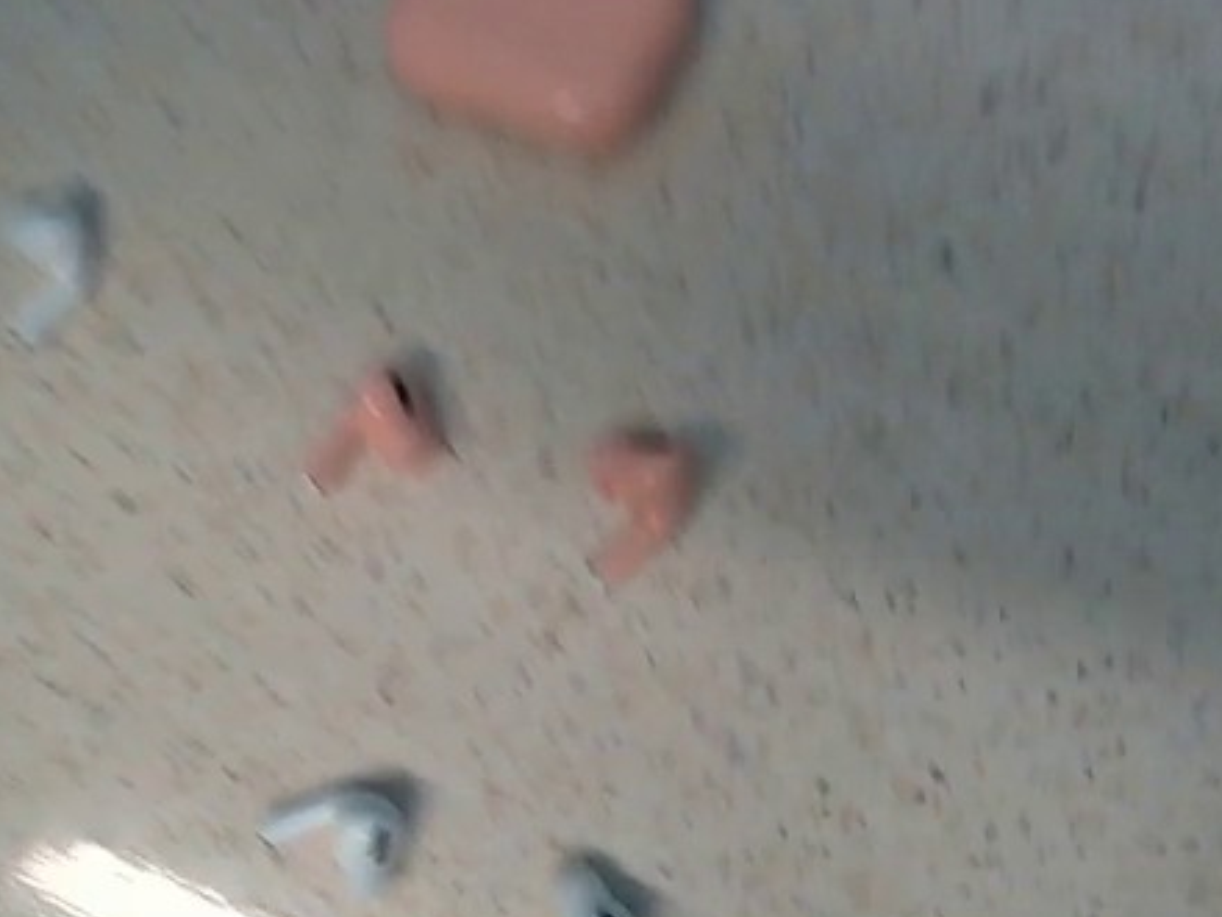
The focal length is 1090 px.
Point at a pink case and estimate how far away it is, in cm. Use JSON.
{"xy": [551, 37], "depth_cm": 20.8}
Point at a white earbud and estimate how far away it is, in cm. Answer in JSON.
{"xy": [51, 226], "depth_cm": 24.3}
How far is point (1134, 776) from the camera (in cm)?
20.0
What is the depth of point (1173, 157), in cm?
20.0
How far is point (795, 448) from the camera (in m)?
0.22
